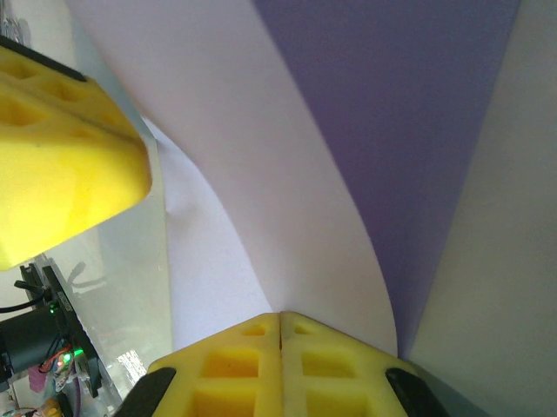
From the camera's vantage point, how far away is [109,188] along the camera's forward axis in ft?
0.275

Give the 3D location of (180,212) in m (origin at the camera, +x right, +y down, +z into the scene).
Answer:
(-0.036, 0.001, 0.129)

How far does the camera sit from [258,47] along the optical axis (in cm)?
8.0

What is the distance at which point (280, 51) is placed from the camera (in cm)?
7.5

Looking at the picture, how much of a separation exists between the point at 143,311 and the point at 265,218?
0.136 m

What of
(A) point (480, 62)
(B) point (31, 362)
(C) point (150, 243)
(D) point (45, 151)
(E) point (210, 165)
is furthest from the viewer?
(B) point (31, 362)

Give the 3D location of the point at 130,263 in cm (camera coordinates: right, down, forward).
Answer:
(-8.2, 3.1, 19.0)

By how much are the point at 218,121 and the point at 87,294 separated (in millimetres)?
290

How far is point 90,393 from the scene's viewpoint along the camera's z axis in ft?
1.351

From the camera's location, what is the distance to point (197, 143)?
109mm

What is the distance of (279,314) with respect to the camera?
0.288 feet

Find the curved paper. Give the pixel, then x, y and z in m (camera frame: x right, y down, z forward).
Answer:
(287, 173), at (0.003, -0.008, 0.082)

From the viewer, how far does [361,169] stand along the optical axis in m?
0.066

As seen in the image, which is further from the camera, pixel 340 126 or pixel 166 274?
pixel 166 274

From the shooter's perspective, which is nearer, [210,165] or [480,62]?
[480,62]

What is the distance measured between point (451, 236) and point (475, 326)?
0.051 ft

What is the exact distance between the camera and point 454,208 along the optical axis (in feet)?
0.181

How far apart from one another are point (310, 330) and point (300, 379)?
2.0cm
